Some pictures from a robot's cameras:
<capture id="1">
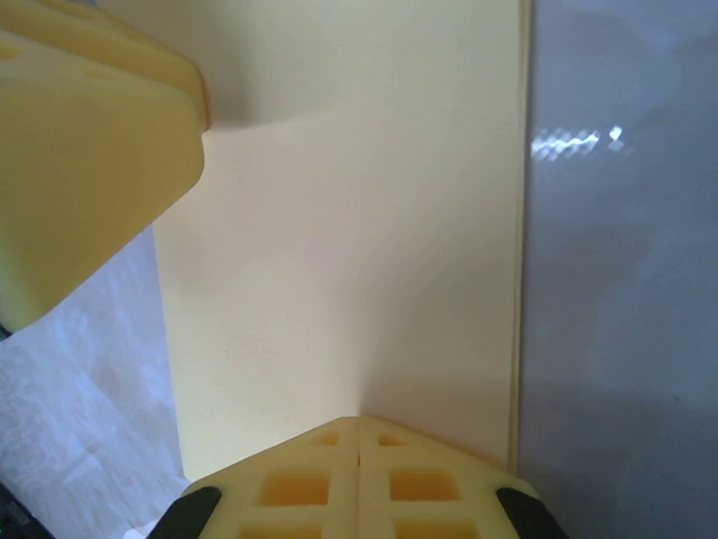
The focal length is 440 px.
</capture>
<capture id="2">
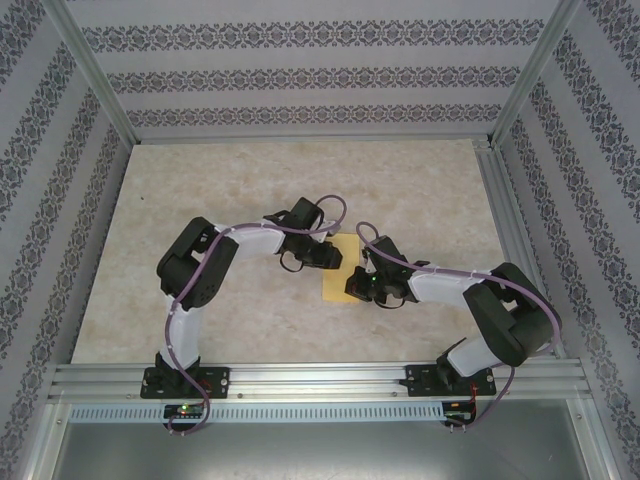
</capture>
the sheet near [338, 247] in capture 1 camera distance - 0.082 m.
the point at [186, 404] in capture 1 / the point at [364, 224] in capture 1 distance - 0.093 m.
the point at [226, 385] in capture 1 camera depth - 0.119 m.
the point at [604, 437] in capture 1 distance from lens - 0.063 m.
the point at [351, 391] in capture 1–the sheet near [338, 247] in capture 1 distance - 0.030 m.
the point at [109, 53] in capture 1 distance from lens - 0.073 m.
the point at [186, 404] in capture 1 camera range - 0.136 m.
